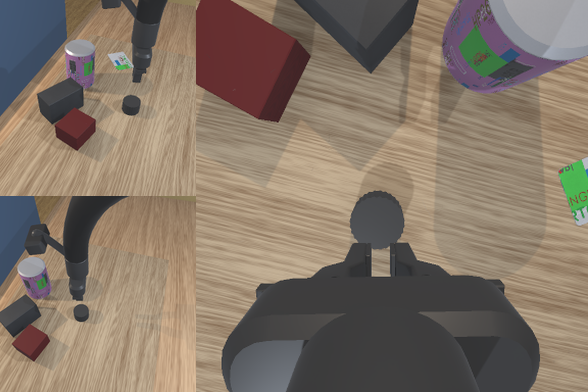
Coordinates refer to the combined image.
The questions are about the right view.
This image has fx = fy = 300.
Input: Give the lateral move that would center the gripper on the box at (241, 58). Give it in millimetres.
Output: Just about 91 mm to the left.
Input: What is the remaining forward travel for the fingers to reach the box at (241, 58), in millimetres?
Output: Roughly 55 mm ahead of the tips.
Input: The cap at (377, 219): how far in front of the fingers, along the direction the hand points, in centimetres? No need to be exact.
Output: Approximately 7 cm.
